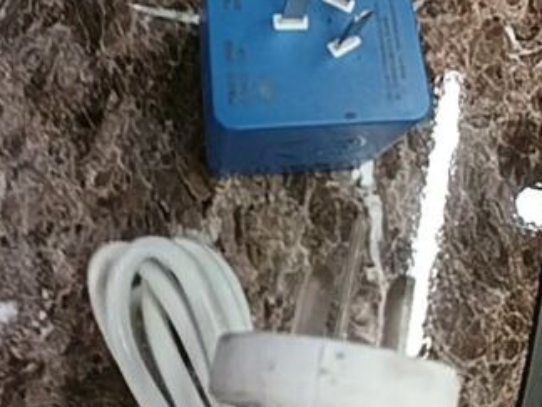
Tell me which of point <454, 320> and point <395, 399> sits nearer to the lens. -> Point <395, 399>.
Which is further into the scene, point <511, 36> or point <139, 272>? -> Point <511, 36>.
I want to know how far point <511, 36> is from point <139, 272>. Roughly is fine. -> 7 inches.
